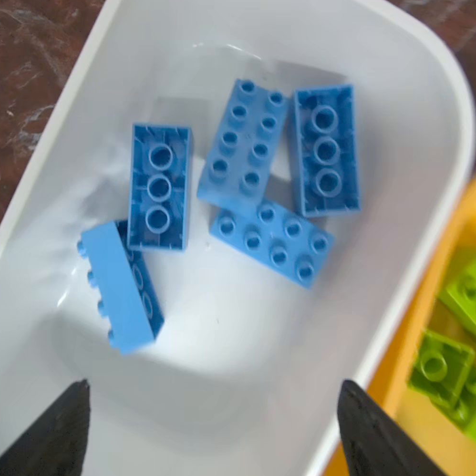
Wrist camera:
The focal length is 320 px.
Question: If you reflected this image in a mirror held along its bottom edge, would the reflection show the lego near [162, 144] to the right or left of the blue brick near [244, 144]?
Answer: Left.

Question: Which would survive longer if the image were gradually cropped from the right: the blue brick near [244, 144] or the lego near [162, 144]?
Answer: The lego.

